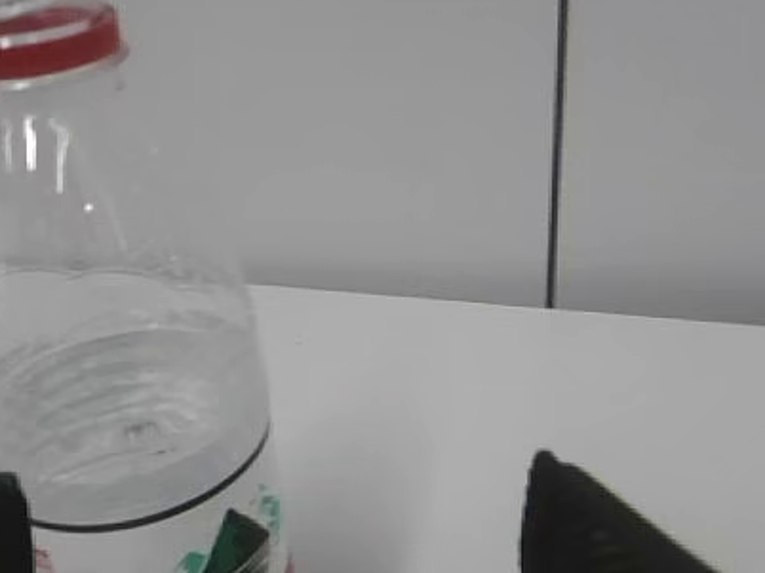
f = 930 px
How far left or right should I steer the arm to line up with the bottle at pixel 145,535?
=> 0.024 m to the left
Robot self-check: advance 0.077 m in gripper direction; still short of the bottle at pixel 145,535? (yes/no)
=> no
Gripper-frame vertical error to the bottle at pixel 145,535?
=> 0.037 m down
